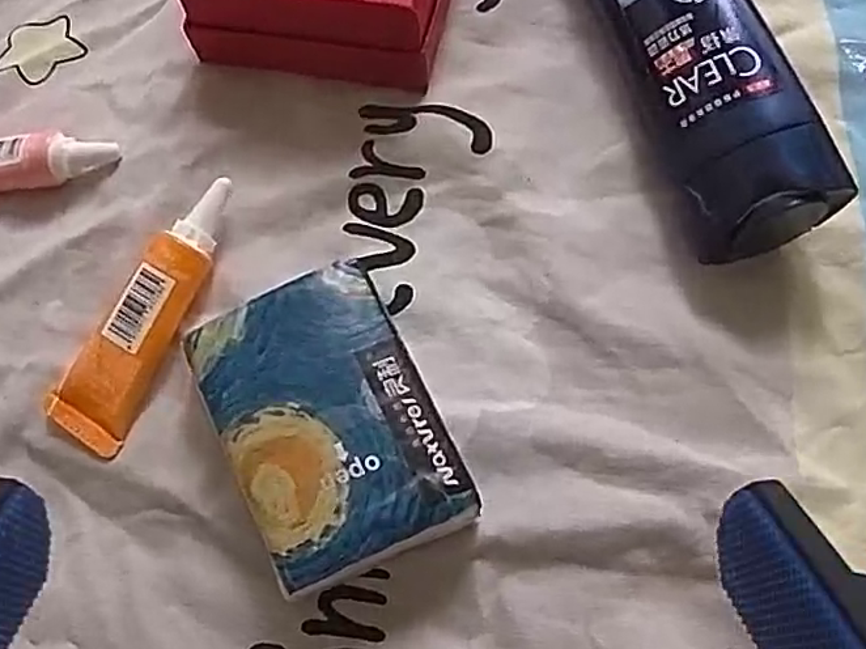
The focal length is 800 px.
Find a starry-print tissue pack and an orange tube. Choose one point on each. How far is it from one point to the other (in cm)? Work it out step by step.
Starry-print tissue pack: at (346, 461), depth ≈ 16.1 cm
Orange tube: at (105, 384), depth ≈ 19.0 cm
Gap across the image ≈ 6.2 cm
Depth gap = 19.0 − 16.1 = 2.9 cm
Total distance = √(gap across the image² + depth gap²) = √(6.2² + 2.9²) = 6.8 cm
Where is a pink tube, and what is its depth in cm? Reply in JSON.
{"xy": [11, 160], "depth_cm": 21.4}
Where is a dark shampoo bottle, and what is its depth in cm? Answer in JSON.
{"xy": [752, 160], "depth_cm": 17.4}
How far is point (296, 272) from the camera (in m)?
0.203
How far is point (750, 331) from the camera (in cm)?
18.5
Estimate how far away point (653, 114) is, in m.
0.196
